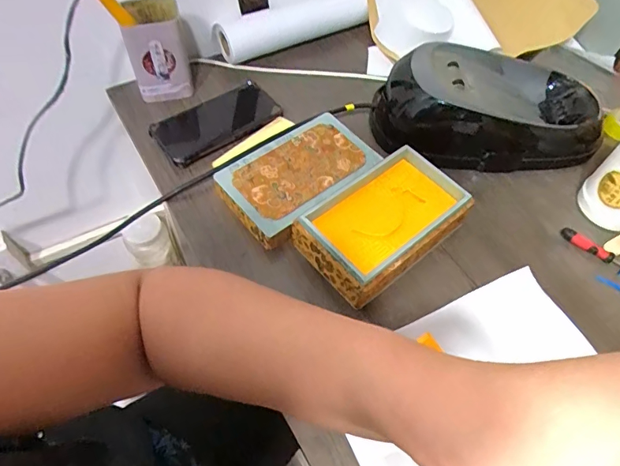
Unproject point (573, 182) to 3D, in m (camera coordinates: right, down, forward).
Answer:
(0.340, -0.065, 0.578)

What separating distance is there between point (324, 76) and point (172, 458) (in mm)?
524

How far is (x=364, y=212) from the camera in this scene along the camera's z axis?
0.50 metres

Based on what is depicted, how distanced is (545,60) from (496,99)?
23.2cm

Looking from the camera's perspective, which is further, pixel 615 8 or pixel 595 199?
pixel 615 8

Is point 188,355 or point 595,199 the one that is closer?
point 188,355

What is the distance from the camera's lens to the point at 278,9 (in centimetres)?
70.7

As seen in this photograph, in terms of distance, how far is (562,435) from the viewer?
0.12 metres

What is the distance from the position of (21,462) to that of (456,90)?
54.4cm

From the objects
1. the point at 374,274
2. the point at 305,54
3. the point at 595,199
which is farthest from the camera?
the point at 305,54

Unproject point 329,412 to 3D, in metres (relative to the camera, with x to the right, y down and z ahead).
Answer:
(0.009, 0.079, 0.198)

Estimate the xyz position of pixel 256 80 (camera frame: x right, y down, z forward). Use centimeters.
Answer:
(-7.4, -21.3, 62.4)

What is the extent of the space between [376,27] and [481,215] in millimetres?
351

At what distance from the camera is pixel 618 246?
0.53 meters

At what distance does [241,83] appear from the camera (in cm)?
63.1

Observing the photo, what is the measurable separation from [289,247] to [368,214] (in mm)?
95

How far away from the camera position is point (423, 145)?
0.58 meters

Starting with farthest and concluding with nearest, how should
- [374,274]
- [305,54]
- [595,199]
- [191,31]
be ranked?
1. [305,54]
2. [191,31]
3. [595,199]
4. [374,274]

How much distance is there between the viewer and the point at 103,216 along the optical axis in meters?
0.79

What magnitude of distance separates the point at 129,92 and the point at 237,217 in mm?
284

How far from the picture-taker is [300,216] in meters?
0.47

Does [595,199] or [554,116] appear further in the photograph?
[554,116]

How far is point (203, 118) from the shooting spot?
644mm
